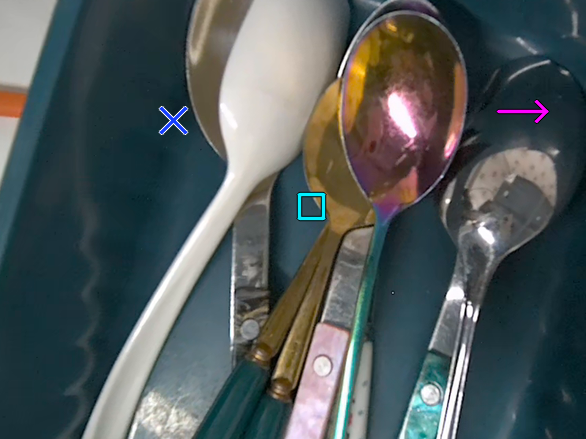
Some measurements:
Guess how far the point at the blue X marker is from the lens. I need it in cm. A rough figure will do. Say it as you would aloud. eighteen centimetres
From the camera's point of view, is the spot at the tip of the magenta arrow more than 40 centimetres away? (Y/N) N
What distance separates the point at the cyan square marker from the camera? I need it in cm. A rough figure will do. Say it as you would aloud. nineteen centimetres
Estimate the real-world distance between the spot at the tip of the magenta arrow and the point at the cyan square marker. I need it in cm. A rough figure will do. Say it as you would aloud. eight centimetres
